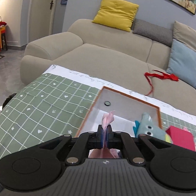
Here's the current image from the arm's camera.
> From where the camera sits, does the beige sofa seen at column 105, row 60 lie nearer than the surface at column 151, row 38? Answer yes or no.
Yes
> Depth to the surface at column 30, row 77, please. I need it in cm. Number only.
75.3
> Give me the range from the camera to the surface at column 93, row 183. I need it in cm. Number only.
4.1
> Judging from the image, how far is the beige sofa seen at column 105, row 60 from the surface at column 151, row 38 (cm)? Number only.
67.2
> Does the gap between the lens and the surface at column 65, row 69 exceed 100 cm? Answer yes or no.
No
